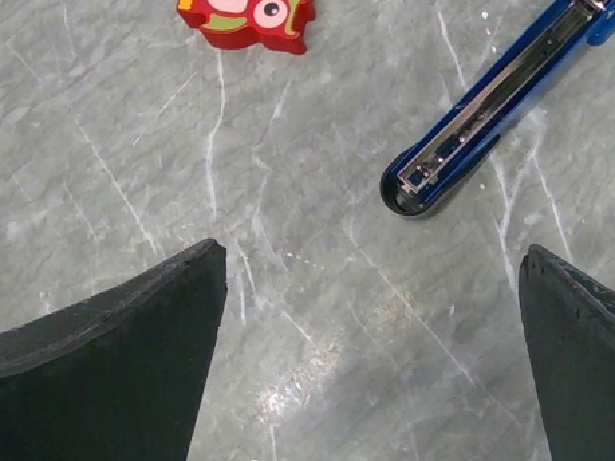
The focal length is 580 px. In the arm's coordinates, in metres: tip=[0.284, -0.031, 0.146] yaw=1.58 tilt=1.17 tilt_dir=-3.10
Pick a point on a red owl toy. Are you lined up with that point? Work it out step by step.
Red owl toy: pixel (244, 3)
Where the gripper would land if it went straight down: (404, 301)
Offset right in the picture ≈ -0.085 m
Offset up in the picture ≈ 0.152 m
Picture right, in the arm's axes = (cos(yaw), sin(yaw)) = (cos(1.58), sin(1.58)) = (-0.009, 1.000)
Picture up, in the arm's axes = (-sin(yaw), cos(yaw)) = (-1.000, -0.009)
Move = offset right × picture right + offset up × picture up = -0.085 × (-0.009, 1.000) + 0.152 × (-1.000, -0.009) = (-0.151, -0.086) m
Target = tip + move = (0.284, -0.031) + (-0.151, -0.086) = (0.133, -0.117) m
Distance to move = √((-0.151)² + (-0.086)²) = 0.174 m
Lined up (within 0.02 m)? 0.174 ≥ 0.02, so no
